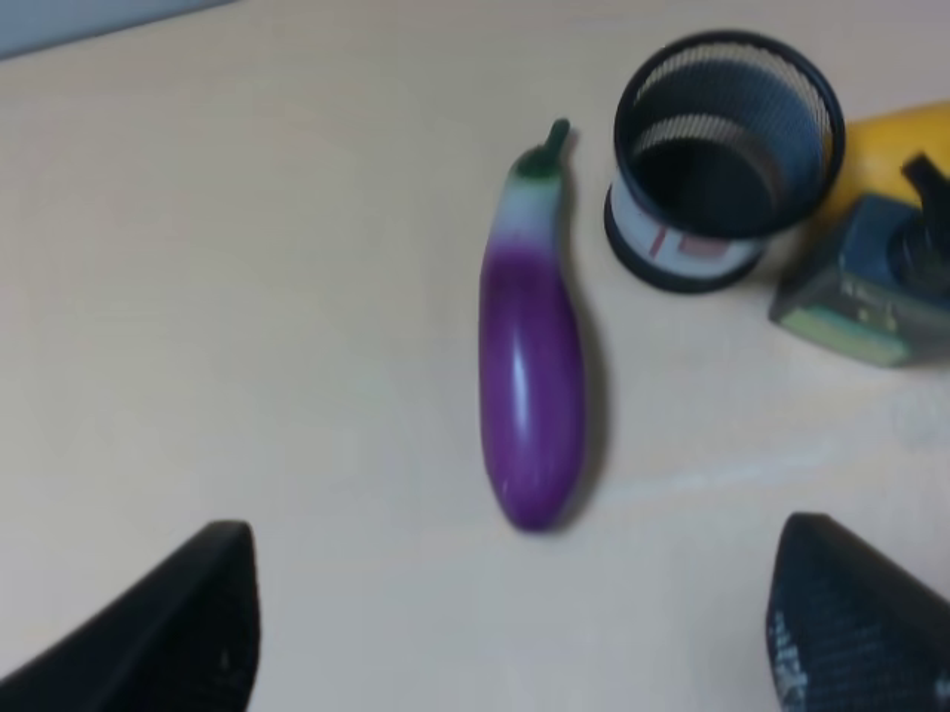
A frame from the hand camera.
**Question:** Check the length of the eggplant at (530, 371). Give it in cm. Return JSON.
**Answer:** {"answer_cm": 18.7}

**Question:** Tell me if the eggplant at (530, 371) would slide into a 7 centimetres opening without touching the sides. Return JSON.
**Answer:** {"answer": true}

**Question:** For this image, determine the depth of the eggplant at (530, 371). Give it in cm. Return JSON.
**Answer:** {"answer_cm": 39.5}

